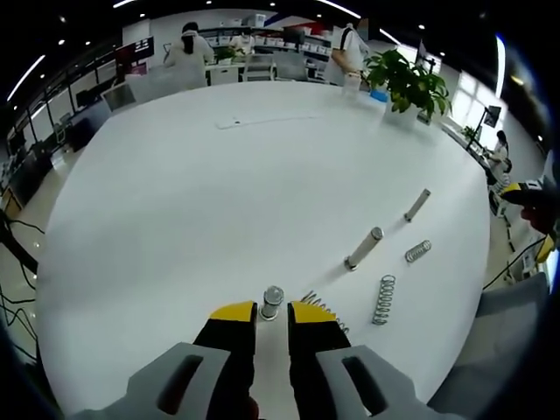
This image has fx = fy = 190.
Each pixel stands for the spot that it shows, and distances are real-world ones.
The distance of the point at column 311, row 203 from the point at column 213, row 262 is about 13.8 centimeters.
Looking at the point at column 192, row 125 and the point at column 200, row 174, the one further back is the point at column 192, row 125.
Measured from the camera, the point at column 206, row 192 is 23.0 centimeters away.
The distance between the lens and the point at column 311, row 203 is 23.1 centimeters.
